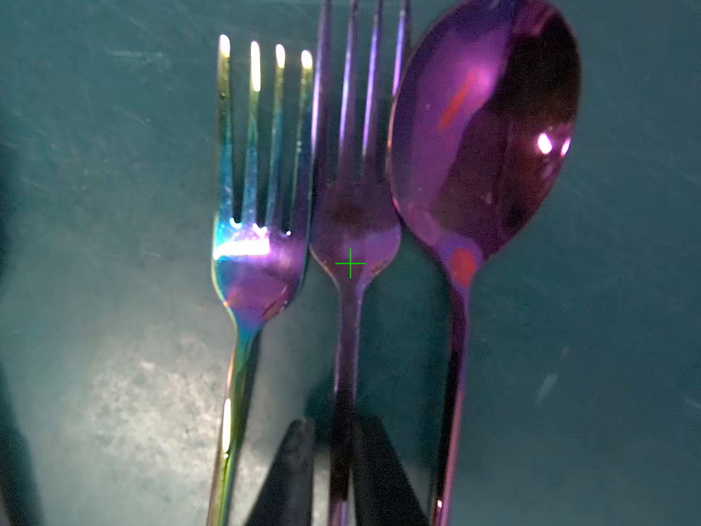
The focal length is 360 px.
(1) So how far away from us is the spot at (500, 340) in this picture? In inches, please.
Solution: I'd say 4.0 in.
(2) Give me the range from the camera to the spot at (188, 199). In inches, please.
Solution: Depth: 3.6 in.
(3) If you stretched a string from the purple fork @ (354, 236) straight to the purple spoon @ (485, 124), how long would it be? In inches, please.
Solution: Estimated: 1.5 in.
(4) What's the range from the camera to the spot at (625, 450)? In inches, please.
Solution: Close to 4.2 in.
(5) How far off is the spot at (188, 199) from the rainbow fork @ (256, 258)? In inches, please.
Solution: About 1.0 in.
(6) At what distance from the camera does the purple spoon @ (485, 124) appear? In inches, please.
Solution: Depth: 3.3 in.
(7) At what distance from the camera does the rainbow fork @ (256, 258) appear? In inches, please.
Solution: I'd estimate 3.5 in.
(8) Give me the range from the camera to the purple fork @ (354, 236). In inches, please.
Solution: 3.5 in, roughly.
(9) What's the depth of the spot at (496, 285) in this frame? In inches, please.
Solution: Looks like 3.9 in.
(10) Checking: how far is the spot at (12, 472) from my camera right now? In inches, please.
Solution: It's roughly 3.9 in from the lens.
